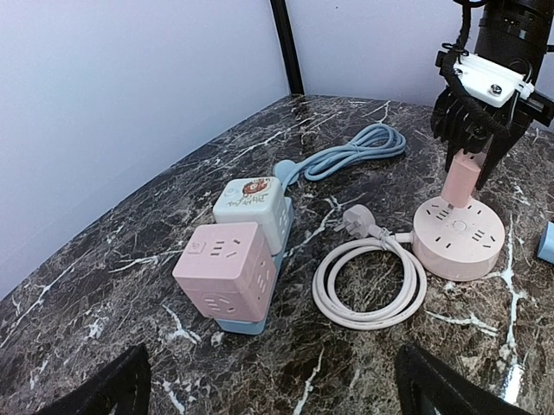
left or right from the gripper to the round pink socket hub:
Right
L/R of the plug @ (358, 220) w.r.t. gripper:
Right
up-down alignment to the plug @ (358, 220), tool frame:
Down by 4.5 cm
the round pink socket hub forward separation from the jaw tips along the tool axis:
14.5 cm
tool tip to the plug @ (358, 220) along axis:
20.4 cm
